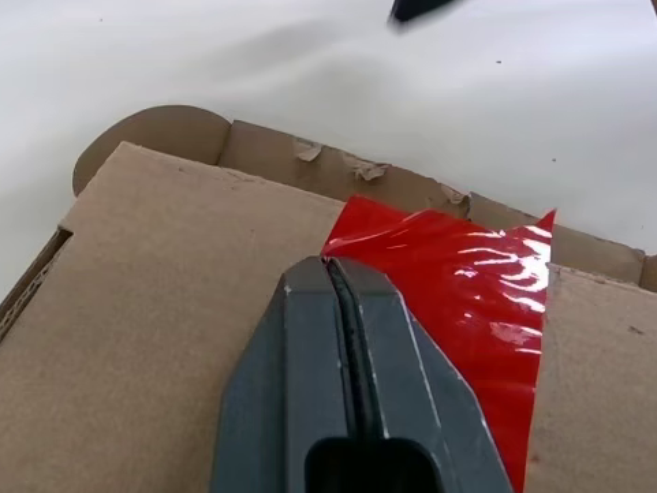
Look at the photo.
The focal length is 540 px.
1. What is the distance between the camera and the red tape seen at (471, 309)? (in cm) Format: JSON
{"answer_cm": 9.8}
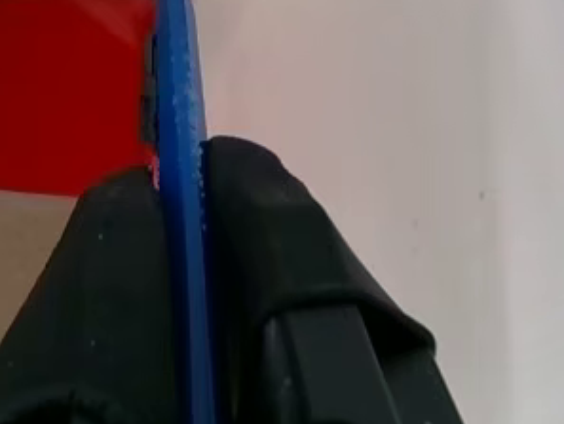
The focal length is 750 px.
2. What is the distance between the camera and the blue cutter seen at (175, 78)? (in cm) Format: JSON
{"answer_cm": 9.4}
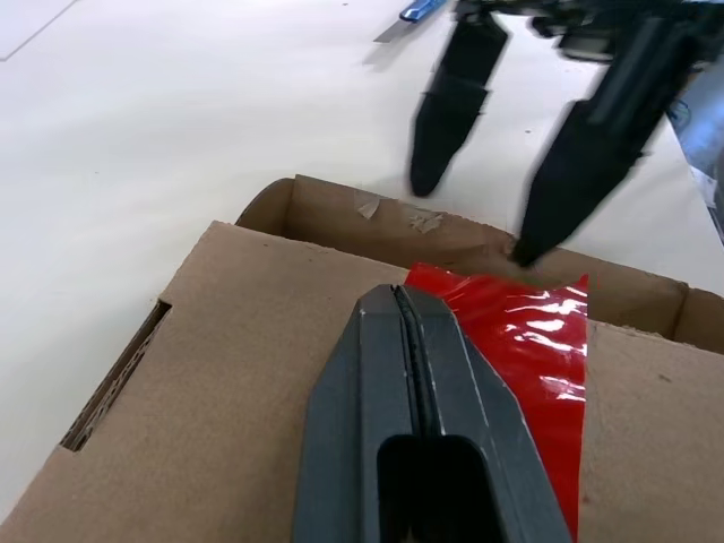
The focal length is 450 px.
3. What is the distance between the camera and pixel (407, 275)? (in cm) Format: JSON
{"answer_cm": 10.8}
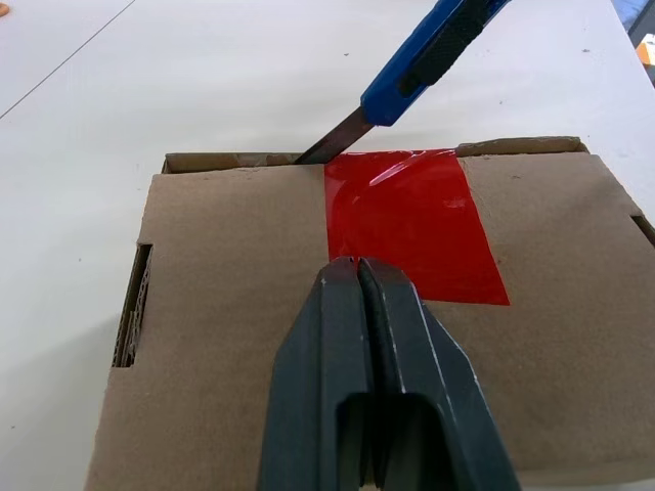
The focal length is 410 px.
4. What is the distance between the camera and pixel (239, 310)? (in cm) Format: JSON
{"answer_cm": 10.1}
